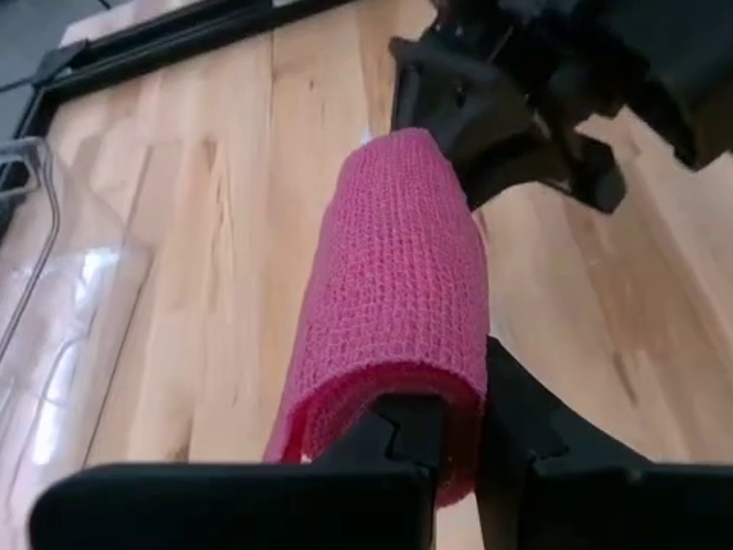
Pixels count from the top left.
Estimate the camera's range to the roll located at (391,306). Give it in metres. About 0.086 metres from the camera.
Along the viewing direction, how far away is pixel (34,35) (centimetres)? The camera is 296.0 centimetres from pixel (34,35).
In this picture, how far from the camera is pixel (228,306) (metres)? 0.356 metres from the camera.
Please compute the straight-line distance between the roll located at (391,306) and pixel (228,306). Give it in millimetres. It's about 288 millimetres.
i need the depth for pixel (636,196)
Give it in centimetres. Looks like 29.4 centimetres.
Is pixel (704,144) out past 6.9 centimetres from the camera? Yes
